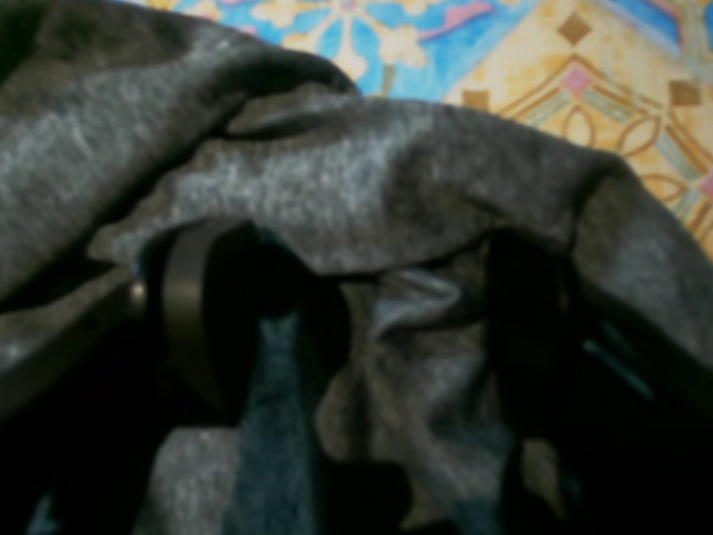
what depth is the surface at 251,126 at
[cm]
Measured from the camera, the surface at 251,126 is 11.8 centimetres away.
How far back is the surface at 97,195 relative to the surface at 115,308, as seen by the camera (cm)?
The depth gap between the surface at 115,308 and the farther surface at 97,195 is 3.4 centimetres.
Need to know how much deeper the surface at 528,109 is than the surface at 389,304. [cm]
The difference in camera distance, the surface at 528,109 minus the surface at 389,304, is 3.1 centimetres.
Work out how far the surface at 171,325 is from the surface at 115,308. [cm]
The surface at 171,325 and the surface at 115,308 are 0.9 centimetres apart.
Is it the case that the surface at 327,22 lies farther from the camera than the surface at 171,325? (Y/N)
Y.
